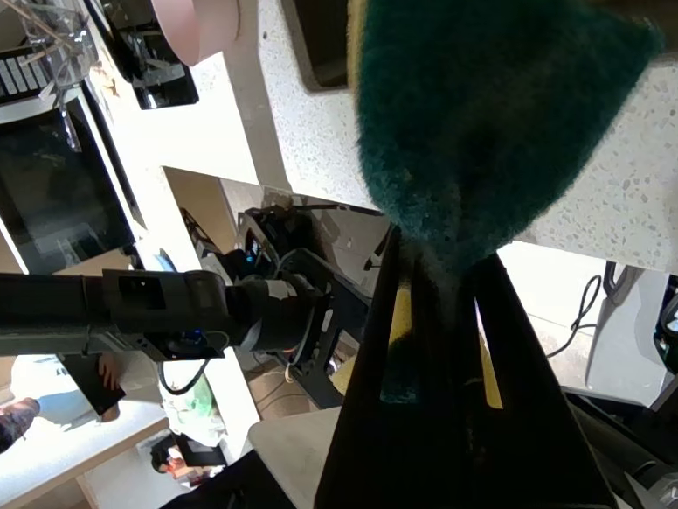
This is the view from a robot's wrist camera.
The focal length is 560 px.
Prompt: Which sits further from the lens, the spot at pixel (222,25) or the spot at pixel (86,244)? Answer in a sentence.
Response: Checking the spot at pixel (86,244) against the spot at pixel (222,25), the farther from the camera turns out to be the spot at pixel (86,244).

Prompt: Which sits further from the lens, the spot at pixel (93,60) or the spot at pixel (136,283)? Answer in a sentence.
Response: Checking the spot at pixel (136,283) against the spot at pixel (93,60), the farther from the camera turns out to be the spot at pixel (93,60).

Prompt: Which sits further from the lens, the spot at pixel (234,393) or the spot at pixel (254,297)? Answer in a sentence.
Response: Checking the spot at pixel (254,297) against the spot at pixel (234,393), the farther from the camera turns out to be the spot at pixel (234,393).

